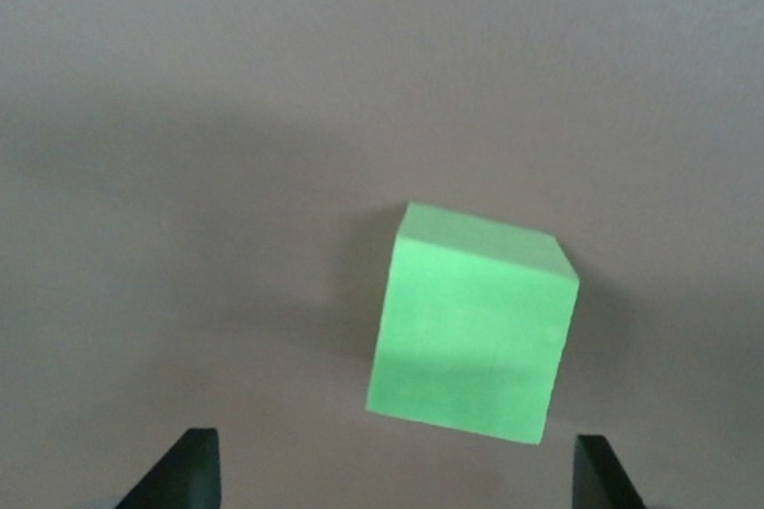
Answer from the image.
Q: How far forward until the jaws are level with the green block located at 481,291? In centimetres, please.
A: That'd be 2.0 cm.
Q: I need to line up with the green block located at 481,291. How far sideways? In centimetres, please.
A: It comes to 2.4 cm right.
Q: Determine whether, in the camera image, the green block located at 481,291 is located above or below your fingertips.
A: The green block located at 481,291 appears above the fingertips in the camera image.
